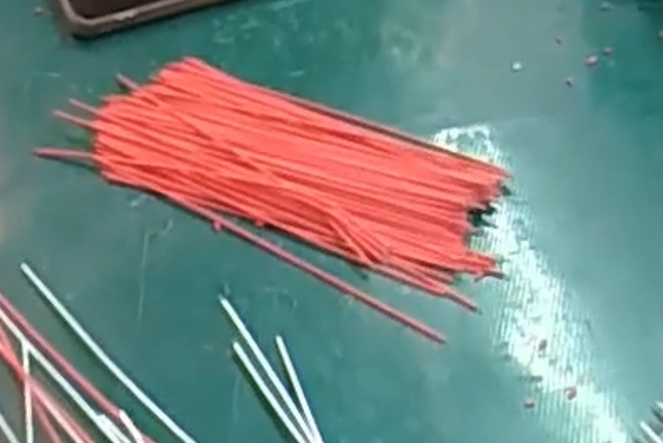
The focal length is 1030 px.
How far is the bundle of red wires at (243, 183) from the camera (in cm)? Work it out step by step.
Endpoints: (56, 115), (469, 308)
Actual span ≈ 16.8 cm
Apparent span = √((469 − 56)² + (308 − 115)²) = 456 px
Distance from the camera = focal length × actual span / apparent span = 1030 × 16.8 / 456 = 37.9 cm
